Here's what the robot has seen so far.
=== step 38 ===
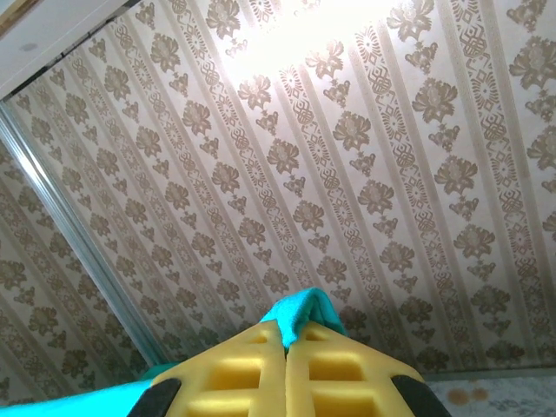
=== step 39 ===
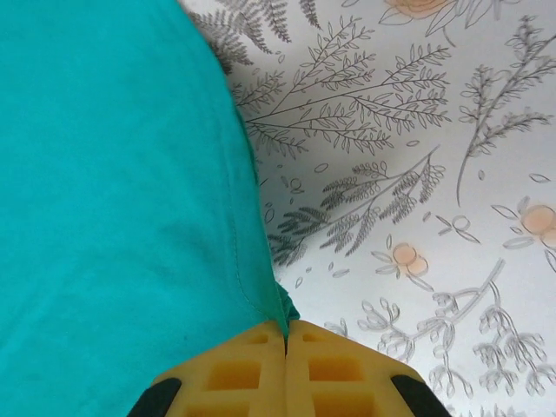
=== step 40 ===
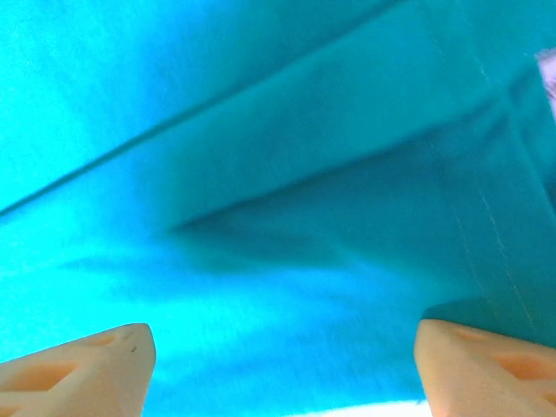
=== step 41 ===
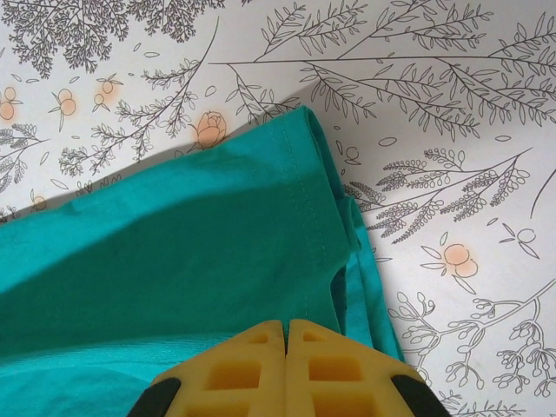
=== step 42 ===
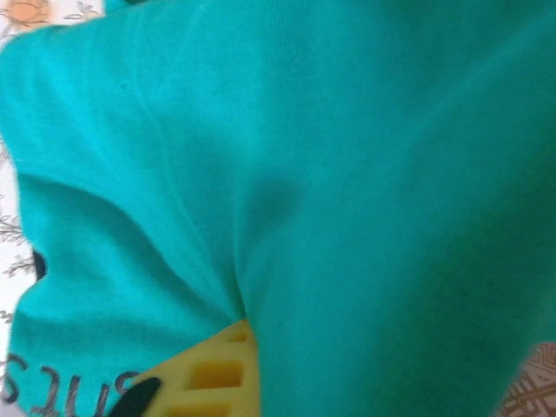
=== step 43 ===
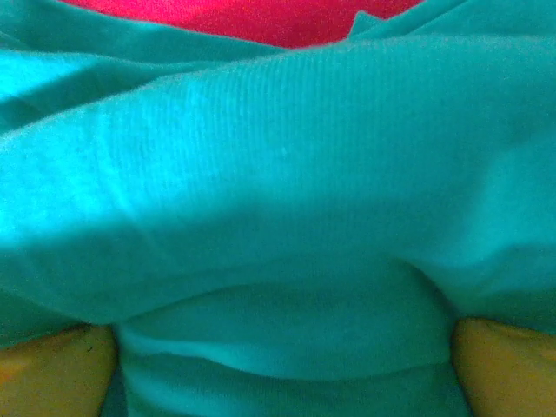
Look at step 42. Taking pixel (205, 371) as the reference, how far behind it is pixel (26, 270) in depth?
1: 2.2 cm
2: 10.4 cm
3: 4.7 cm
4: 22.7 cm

2

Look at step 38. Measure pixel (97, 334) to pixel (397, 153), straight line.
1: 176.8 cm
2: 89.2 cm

2

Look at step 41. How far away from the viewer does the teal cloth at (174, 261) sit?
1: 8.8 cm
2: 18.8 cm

2

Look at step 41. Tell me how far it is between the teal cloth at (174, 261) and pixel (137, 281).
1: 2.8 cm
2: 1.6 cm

1

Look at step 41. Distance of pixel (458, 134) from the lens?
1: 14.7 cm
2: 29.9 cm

1

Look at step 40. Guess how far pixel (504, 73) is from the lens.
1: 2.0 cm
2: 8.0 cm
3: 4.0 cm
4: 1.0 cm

2

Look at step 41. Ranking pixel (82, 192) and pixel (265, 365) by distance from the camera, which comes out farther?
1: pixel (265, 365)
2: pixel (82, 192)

2

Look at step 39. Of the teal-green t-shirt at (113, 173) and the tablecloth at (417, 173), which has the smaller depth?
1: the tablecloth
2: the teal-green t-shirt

1

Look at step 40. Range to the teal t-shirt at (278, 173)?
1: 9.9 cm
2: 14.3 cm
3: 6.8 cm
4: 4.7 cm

1

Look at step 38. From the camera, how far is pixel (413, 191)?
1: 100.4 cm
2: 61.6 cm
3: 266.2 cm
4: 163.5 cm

2

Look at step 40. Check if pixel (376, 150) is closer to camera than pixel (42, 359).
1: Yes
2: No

2

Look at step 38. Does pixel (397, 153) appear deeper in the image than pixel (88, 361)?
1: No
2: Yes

1

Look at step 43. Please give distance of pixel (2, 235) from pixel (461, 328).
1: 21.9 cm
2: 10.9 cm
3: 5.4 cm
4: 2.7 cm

2

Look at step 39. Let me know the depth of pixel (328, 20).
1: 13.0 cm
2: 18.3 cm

2

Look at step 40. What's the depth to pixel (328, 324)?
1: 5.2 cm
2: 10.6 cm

2

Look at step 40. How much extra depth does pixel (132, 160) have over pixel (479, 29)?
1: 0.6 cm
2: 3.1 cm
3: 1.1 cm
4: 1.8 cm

2

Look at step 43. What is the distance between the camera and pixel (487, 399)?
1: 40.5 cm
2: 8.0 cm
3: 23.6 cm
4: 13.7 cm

2

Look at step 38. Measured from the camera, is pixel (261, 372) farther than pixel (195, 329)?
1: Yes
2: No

2

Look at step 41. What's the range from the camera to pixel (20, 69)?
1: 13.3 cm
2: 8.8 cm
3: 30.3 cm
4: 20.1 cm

4

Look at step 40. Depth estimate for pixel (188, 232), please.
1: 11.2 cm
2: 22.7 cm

1

